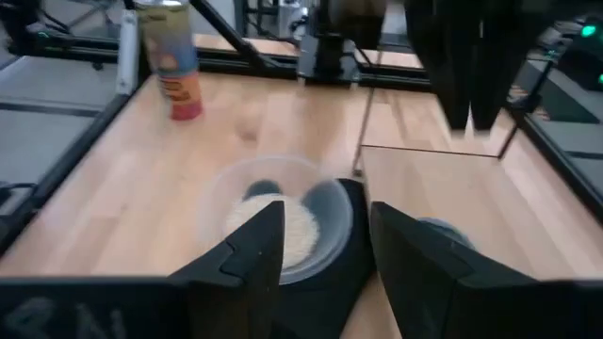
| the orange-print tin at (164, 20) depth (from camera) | 0.400 m |
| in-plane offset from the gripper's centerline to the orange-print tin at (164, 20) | 0.191 m left; 0.099 m up |
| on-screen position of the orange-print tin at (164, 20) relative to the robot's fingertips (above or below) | above |
